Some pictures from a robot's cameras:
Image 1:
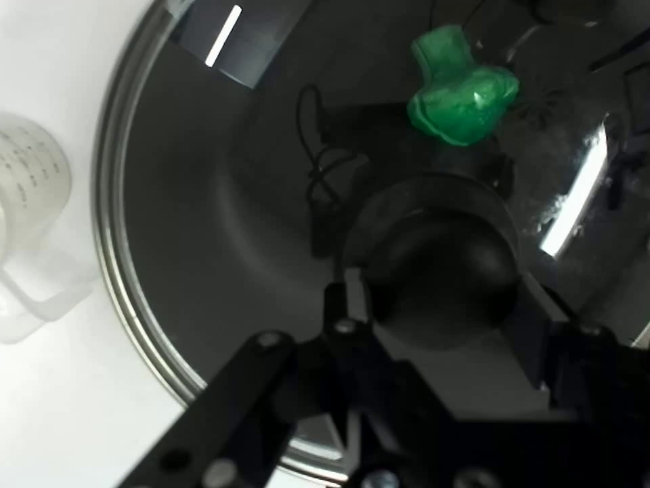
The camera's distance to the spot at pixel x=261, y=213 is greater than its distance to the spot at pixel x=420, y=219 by 162 mm.
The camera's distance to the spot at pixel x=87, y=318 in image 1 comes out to 345 mm.
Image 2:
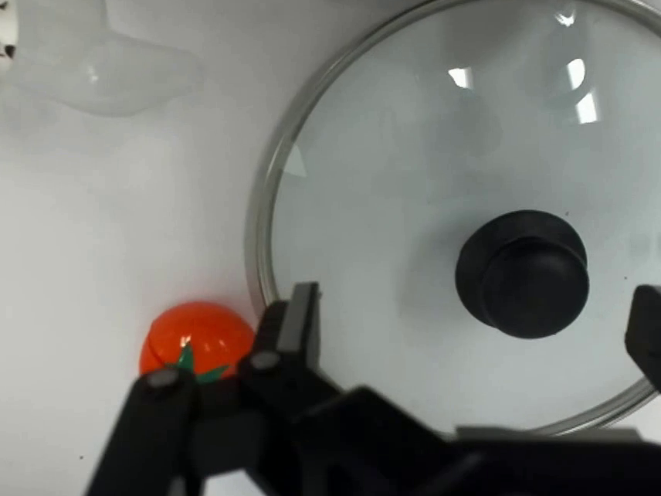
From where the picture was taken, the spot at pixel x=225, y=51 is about 266 mm away.
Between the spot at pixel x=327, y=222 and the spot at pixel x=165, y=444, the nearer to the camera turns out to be the spot at pixel x=165, y=444.
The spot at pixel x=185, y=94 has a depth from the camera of 273 mm.
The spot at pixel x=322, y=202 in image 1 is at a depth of 316 mm.
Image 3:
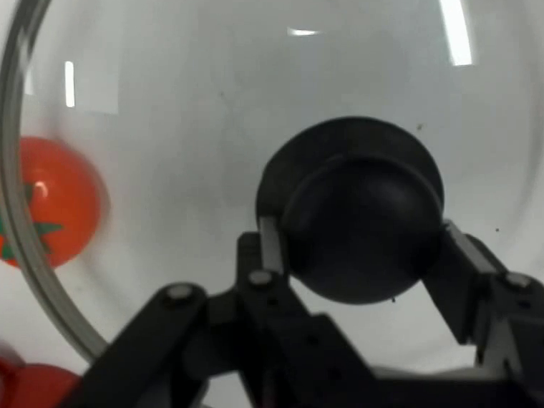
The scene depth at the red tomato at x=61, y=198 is 226 mm.
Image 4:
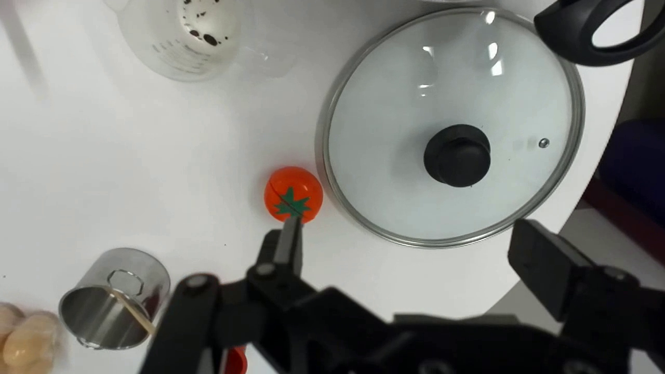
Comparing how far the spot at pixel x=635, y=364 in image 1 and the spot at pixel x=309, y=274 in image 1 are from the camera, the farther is the spot at pixel x=309, y=274 in image 1.
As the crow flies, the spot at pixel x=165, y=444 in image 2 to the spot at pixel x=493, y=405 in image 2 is 284 mm.
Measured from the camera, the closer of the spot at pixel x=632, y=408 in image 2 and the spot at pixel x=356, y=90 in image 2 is the spot at pixel x=356, y=90 in image 2.
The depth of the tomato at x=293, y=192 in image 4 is 366 mm.
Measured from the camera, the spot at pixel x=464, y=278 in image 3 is 143 mm away.
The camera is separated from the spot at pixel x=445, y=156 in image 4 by 349 mm.
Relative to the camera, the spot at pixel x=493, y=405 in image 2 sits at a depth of 339 mm.
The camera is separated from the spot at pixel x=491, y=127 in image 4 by 388 mm.
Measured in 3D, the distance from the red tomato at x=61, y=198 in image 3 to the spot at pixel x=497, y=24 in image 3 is 203 mm.
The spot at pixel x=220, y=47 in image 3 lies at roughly 232 mm from the camera.
